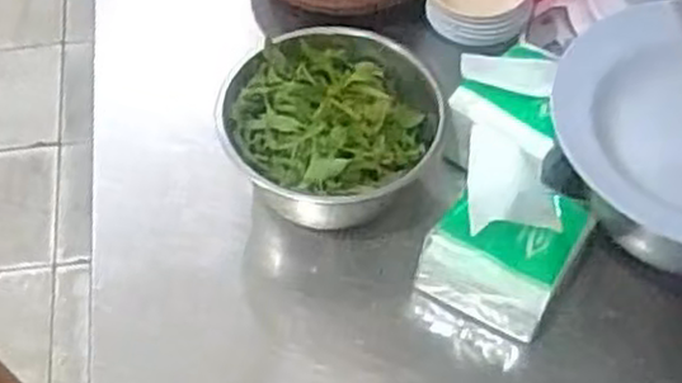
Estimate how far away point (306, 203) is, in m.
0.66
